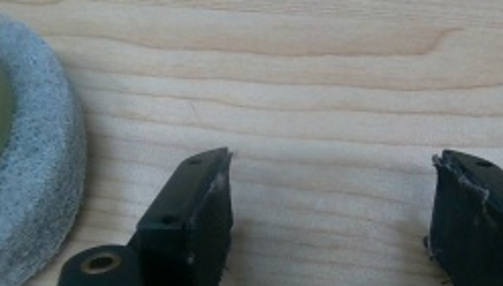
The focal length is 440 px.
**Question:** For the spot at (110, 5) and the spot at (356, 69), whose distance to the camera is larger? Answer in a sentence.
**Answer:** The spot at (110, 5) is further away.

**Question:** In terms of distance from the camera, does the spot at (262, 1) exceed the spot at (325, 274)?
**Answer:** Yes.

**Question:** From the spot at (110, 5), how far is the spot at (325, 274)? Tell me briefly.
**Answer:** Just about 11.8 centimetres.

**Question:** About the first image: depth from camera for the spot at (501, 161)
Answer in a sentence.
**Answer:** It's about 11.6 centimetres away.

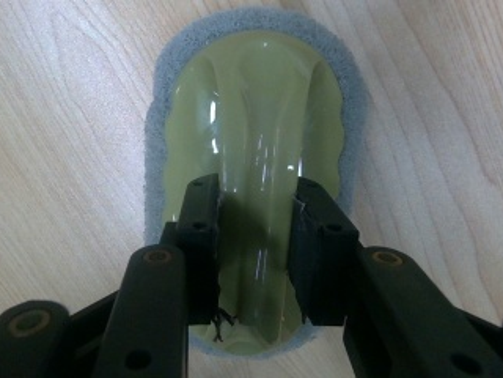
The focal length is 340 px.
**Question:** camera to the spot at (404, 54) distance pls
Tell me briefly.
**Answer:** Estimated at 14.1 centimetres.

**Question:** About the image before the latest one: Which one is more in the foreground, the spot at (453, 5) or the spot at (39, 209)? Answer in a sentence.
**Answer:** The spot at (39, 209) is nearer the lens.

